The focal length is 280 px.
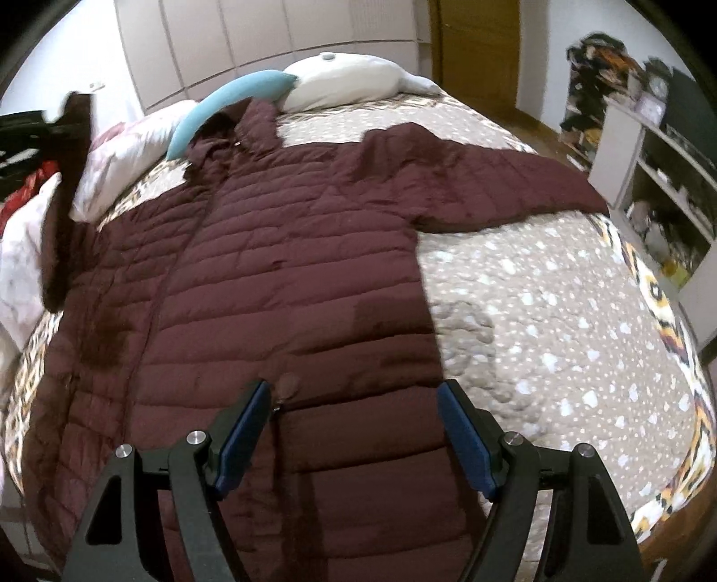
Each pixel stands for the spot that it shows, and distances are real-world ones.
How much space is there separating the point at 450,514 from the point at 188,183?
51.8 centimetres

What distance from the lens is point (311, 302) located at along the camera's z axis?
19.7 centimetres

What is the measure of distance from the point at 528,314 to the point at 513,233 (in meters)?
0.10

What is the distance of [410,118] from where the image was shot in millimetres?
511

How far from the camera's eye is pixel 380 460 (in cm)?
12.7

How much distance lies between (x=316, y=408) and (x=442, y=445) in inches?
2.90

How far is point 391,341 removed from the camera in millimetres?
169

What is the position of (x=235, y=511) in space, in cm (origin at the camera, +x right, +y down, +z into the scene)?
(-6.8, 11.7, 11.7)

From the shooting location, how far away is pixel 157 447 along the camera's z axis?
0.471ft

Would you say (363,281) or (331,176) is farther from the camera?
(331,176)

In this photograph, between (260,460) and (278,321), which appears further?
(278,321)

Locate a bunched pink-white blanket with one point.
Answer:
(126, 148)

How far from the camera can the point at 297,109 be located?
0.66m

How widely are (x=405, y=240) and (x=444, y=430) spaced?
0.15 m

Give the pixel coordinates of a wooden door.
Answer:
(475, 49)

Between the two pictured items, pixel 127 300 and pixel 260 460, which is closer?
pixel 260 460

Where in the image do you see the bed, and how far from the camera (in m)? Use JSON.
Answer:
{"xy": [560, 323], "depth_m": 0.185}

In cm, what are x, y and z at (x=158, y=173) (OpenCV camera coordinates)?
(-61.1, -42.6, 62.2)

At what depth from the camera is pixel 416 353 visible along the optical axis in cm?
16.3

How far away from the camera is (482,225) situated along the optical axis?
0.825 feet
